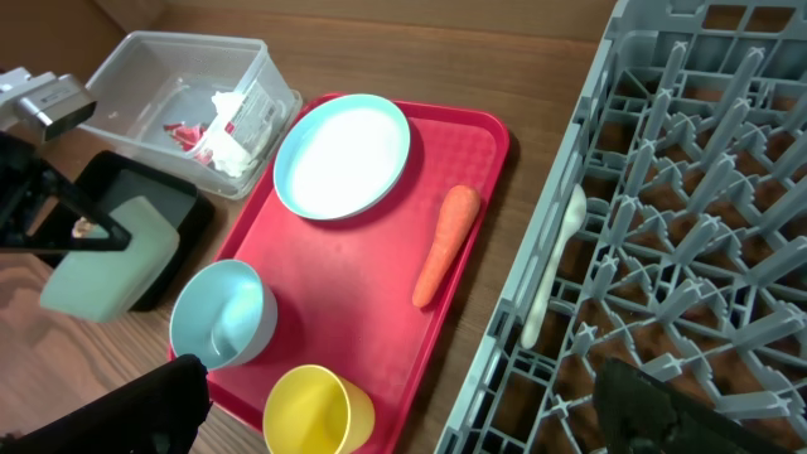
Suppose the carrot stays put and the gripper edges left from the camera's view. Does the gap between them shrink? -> no
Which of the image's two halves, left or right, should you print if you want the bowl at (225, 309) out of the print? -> right
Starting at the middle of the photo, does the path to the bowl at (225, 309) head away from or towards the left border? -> towards
